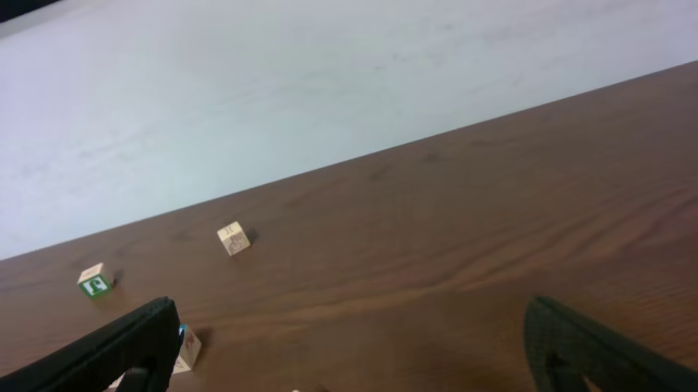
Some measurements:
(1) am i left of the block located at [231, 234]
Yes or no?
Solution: No
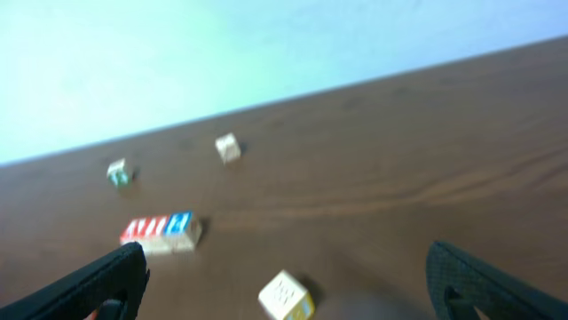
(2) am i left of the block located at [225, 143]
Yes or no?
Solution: No
